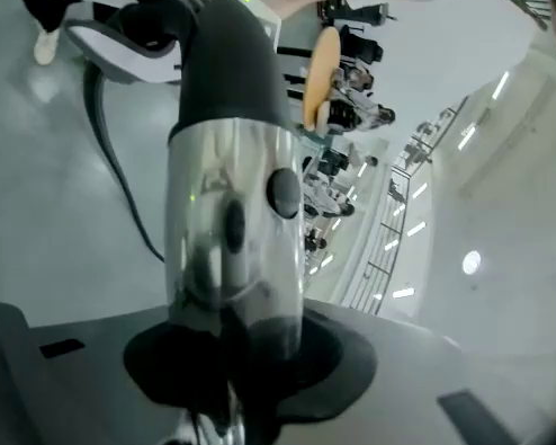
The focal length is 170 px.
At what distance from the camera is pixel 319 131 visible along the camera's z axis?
1.589 metres

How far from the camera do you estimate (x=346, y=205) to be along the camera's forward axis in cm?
248.9

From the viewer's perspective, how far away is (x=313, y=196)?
2.451 metres

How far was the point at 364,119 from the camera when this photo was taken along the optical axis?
1.516 m

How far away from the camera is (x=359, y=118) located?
152.0cm
